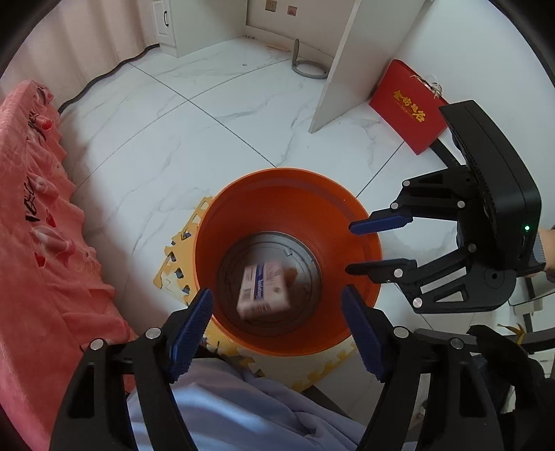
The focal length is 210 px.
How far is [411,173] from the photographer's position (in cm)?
75.3

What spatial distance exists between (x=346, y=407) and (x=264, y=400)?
0.41m

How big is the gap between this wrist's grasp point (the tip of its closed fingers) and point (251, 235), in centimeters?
35.8

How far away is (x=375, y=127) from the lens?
80.2cm

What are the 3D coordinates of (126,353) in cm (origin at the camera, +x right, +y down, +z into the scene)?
(-5.5, 4.2, 5.6)

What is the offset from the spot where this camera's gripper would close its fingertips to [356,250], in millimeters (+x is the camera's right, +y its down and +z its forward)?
(115, -19, 158)

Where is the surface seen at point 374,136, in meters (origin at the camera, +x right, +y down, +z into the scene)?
(0.429, -0.444, 0.781)

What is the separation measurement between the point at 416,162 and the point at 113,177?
4.136 ft

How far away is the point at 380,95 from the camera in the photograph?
2.473ft

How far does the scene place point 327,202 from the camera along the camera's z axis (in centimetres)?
29.7

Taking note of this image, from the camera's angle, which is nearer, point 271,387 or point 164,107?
point 271,387

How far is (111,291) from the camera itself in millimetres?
419

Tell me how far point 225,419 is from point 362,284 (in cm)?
23.0

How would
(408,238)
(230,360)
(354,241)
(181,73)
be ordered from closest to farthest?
(354,241)
(230,360)
(408,238)
(181,73)

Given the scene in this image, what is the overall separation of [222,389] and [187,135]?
0.78 meters

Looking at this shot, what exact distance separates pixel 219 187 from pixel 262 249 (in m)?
0.28

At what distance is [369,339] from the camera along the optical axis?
7.1 centimetres

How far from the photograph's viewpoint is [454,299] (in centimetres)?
10.4

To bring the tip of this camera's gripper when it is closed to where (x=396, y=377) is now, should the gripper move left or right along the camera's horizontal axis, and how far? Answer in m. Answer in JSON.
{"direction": "right", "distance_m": 0.037}

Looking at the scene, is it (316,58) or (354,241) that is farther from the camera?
(316,58)

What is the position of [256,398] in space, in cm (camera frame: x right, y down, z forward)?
(-2.6, 22.1, 23.5)

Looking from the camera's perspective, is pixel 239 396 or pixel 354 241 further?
pixel 354 241

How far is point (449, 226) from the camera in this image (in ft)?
2.27

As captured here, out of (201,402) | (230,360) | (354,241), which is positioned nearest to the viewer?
(201,402)

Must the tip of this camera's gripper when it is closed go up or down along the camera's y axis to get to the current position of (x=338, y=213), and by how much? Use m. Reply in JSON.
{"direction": "up", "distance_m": 0.071}

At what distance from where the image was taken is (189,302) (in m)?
0.50

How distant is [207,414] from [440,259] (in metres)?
0.26
